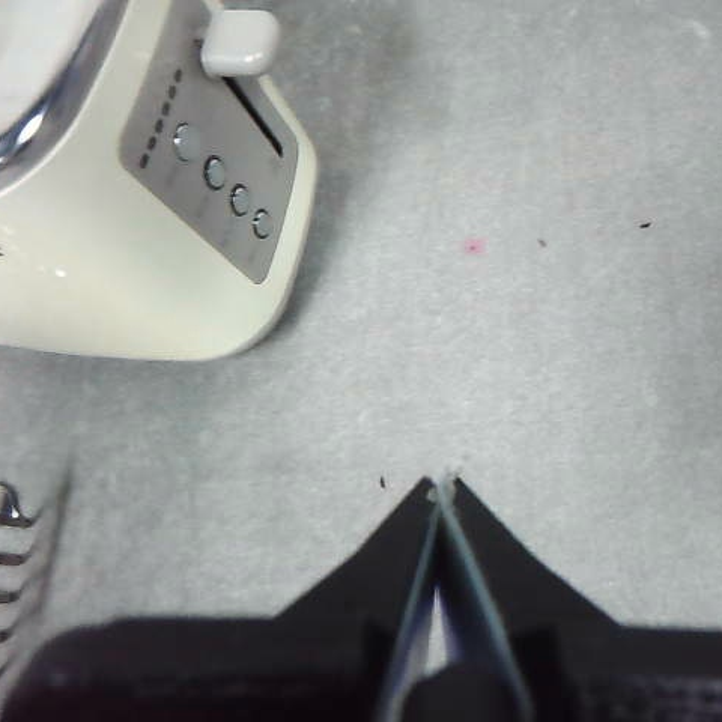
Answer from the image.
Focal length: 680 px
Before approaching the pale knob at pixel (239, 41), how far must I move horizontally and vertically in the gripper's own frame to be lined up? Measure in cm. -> You'd move 7.9 centimetres left and 9.1 centimetres up.
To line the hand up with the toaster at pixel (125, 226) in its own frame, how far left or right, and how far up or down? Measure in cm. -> Move 11.8 centimetres left and 2.8 centimetres up.
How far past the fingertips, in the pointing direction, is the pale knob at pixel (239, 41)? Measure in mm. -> About 167 millimetres.
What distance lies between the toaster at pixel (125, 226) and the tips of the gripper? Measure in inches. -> Around 7.1 inches, I'd say.
